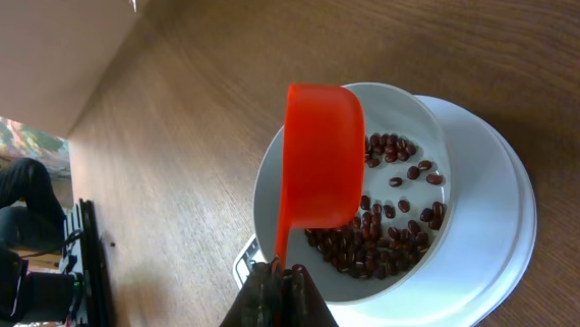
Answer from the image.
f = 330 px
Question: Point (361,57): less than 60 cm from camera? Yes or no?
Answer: yes

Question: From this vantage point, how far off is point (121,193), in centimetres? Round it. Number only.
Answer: 54

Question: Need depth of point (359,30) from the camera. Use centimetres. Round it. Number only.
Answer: 32

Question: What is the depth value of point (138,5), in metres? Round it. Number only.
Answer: 0.79

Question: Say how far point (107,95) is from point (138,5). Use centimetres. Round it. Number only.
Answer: 24

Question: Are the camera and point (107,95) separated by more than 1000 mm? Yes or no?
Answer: no

